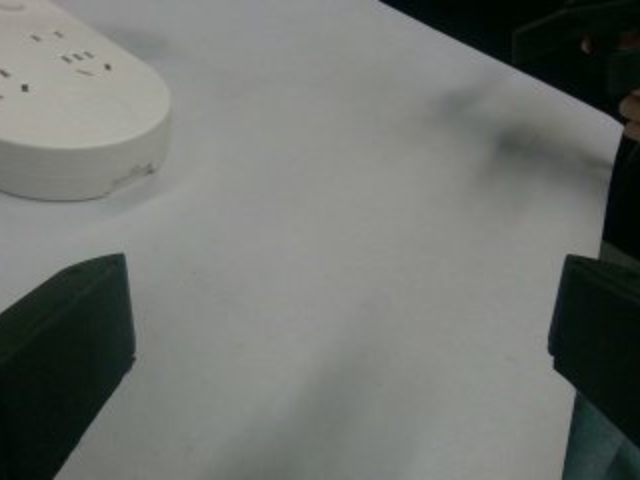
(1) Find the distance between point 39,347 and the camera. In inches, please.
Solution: About 2.4in.
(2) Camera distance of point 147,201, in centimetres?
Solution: About 20.5cm.
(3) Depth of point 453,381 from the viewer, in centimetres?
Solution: About 18.8cm.
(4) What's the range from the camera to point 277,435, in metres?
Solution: About 0.149m.
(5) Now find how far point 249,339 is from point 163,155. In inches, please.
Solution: About 4.3in.
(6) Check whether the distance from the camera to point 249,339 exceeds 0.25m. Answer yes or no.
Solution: No.
